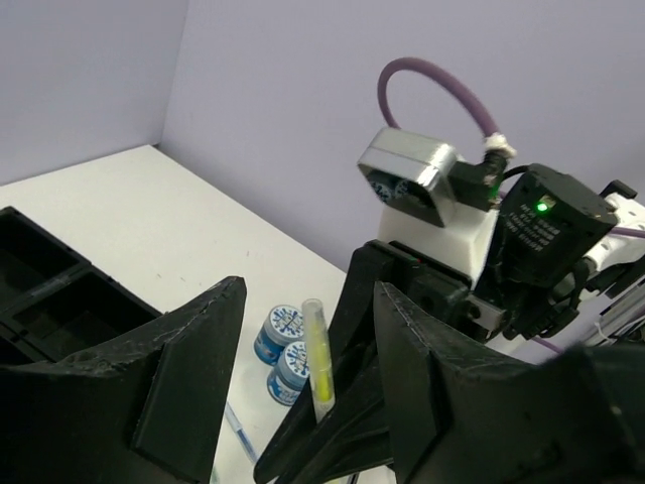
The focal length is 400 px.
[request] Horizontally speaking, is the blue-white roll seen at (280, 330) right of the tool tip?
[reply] no
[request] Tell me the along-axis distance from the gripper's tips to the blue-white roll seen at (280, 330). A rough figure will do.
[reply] 18 cm
